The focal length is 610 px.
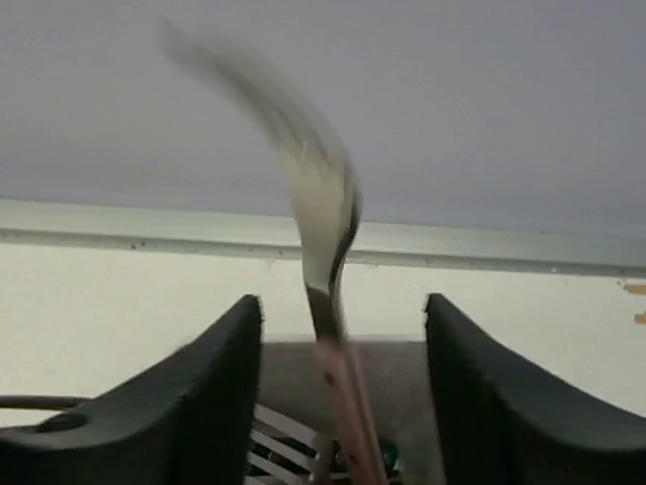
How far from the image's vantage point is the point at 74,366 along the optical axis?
1.028ft

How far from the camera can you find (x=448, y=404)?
114mm

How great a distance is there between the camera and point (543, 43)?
0.265 meters

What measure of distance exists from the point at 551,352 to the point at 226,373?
27.5 centimetres

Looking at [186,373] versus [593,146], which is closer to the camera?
[186,373]

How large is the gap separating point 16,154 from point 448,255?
25.6cm

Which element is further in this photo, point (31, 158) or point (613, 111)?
point (31, 158)

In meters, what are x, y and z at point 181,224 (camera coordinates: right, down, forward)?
(-0.084, -0.011, 0.366)

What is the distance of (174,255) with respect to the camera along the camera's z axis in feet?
1.149

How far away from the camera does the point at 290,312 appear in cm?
33.7

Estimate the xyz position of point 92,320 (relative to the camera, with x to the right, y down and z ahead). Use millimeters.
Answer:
(-122, 41, 327)

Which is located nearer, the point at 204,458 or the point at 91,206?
the point at 204,458

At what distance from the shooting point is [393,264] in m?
0.359

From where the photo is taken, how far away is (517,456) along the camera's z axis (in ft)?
0.227

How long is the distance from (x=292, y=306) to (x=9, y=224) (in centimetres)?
17.0

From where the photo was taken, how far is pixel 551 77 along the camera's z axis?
282 mm

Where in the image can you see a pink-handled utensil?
[335,223]

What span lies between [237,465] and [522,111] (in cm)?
24.5
